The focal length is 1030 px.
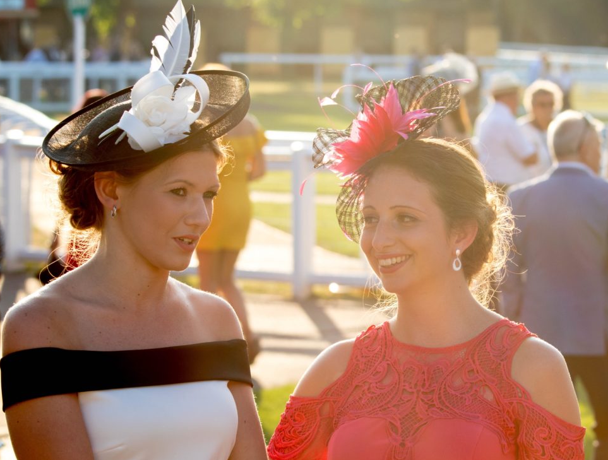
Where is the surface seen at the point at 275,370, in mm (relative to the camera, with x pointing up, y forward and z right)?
(-1073, 7841, -216)

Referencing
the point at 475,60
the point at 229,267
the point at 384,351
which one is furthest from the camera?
the point at 475,60

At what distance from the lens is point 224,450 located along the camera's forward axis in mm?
2667

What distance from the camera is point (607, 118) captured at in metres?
31.7

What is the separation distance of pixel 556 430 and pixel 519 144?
6.52m

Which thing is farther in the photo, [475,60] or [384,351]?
[475,60]

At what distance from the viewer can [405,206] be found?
2.99m

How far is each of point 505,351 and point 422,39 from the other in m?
50.9

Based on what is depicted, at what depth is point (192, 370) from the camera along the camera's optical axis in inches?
105

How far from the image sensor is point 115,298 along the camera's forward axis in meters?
2.64

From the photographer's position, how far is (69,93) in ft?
109

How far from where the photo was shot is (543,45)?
187 ft

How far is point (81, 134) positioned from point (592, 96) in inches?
1490

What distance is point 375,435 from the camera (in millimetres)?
2870

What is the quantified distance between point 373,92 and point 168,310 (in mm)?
1010

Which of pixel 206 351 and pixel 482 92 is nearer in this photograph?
pixel 206 351

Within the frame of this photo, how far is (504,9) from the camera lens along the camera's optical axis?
5668cm

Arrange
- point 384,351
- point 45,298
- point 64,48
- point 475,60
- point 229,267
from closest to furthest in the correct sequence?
point 45,298
point 384,351
point 229,267
point 475,60
point 64,48

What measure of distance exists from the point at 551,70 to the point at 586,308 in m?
27.8

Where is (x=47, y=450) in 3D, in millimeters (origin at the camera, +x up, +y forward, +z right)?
(-518, 2413, -603)

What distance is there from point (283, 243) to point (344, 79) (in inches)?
920

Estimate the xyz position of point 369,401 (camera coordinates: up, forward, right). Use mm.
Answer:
(-493, 2966, 189)

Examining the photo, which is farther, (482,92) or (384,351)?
(482,92)
